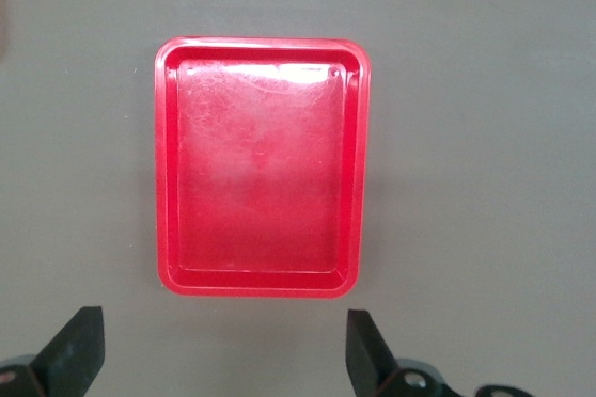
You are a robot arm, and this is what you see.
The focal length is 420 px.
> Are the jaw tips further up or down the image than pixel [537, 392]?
up
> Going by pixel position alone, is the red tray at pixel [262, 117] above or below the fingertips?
above
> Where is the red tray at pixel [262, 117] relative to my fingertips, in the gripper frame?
right: 2.1 centimetres, up: 8.1 centimetres, forward: 38.8 centimetres
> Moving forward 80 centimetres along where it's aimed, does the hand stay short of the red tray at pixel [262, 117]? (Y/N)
N
